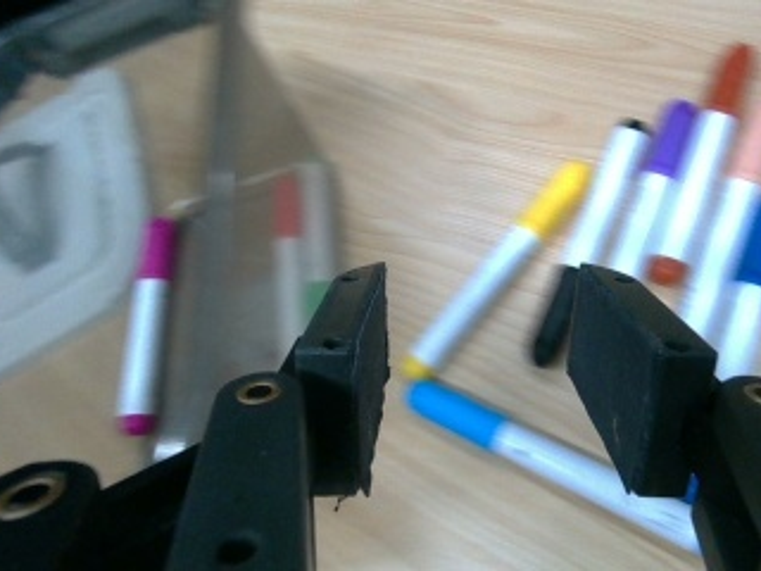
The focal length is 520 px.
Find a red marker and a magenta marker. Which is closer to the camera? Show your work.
Red marker: pixel (714, 124), depth ≈ 24.3 cm
Magenta marker: pixel (139, 386), depth ≈ 27.7 cm
Compare the depths: 24.3 < 27.7
Answer: red marker
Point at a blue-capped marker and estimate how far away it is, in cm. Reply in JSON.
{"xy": [750, 300], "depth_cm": 20.7}
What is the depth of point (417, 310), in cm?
26.6
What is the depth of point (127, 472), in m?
0.277
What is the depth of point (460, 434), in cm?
22.4
